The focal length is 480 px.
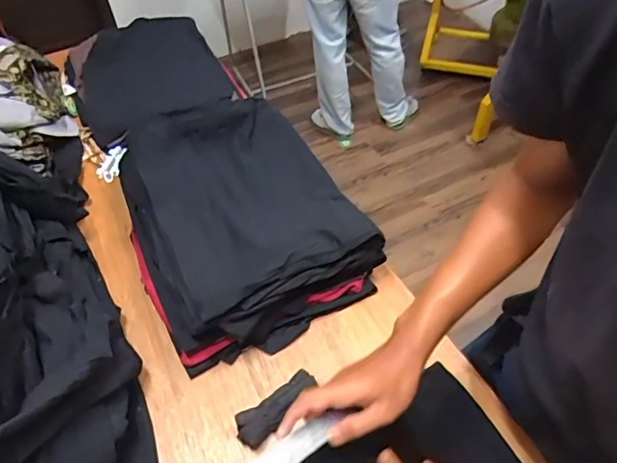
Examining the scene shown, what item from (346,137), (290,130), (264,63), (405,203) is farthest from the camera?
(264,63)

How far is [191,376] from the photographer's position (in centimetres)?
73.1

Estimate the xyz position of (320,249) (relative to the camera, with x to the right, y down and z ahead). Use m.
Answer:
(0.019, 0.028, 0.751)

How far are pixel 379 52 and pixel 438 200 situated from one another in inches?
27.71

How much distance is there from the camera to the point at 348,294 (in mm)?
797

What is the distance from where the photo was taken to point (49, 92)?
3.662ft

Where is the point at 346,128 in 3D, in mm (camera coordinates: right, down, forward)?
(190, -513, 2379)

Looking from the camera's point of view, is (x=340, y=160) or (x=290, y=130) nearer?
(x=290, y=130)

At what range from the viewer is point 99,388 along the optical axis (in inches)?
23.88

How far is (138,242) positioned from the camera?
2.713ft

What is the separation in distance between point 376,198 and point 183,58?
1073 mm

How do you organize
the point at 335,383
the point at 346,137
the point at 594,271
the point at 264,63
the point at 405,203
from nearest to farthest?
the point at 594,271 < the point at 335,383 < the point at 405,203 < the point at 346,137 < the point at 264,63

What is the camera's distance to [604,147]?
12.26 inches

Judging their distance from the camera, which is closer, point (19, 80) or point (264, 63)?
point (19, 80)

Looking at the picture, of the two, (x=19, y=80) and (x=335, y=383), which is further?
(x=19, y=80)

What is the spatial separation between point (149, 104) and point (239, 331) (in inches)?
27.18

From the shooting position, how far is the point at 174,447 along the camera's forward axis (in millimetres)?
664

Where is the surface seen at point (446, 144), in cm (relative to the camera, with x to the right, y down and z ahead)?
(68.7, -43.2, 237.7)

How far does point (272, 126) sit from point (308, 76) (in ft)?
5.854

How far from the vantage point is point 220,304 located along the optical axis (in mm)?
686

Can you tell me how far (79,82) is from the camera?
126.5cm

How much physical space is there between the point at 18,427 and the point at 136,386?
0.645ft

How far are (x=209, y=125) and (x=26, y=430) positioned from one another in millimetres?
637
